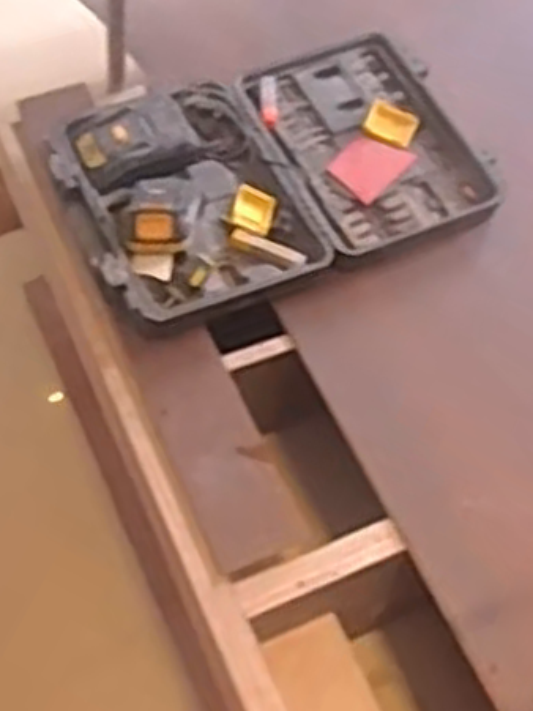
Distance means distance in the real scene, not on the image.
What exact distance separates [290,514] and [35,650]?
0.616 metres

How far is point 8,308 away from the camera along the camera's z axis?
5.709ft

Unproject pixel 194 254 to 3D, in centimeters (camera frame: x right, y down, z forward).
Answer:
(-8.7, -12.4, 134.6)

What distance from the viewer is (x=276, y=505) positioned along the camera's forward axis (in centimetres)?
124.7

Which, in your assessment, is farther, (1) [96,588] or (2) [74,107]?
(1) [96,588]

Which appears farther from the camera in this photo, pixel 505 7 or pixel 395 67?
pixel 505 7

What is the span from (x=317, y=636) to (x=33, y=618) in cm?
59.0

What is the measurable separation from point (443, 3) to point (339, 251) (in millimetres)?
607

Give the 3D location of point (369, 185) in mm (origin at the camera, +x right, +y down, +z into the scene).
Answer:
(137, -227, 1455)

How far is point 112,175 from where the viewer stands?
1402 mm

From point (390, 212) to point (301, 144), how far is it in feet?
0.501

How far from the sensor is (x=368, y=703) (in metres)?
1.268

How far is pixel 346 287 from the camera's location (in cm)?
138.2

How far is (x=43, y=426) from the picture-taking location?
1739 millimetres

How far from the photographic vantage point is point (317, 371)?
1.331 metres

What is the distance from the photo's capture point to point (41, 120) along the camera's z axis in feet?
4.911

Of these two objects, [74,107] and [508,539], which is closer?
[508,539]

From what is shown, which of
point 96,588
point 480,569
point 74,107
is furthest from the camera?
point 96,588

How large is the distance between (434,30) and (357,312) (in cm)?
61.5

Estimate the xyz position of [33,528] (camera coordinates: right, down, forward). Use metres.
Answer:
(-0.359, 0.265, 1.727)

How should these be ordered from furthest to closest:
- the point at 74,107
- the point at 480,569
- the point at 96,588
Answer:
the point at 96,588, the point at 74,107, the point at 480,569

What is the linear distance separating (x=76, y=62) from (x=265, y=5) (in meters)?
0.392

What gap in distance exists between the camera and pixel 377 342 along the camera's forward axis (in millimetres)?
1358
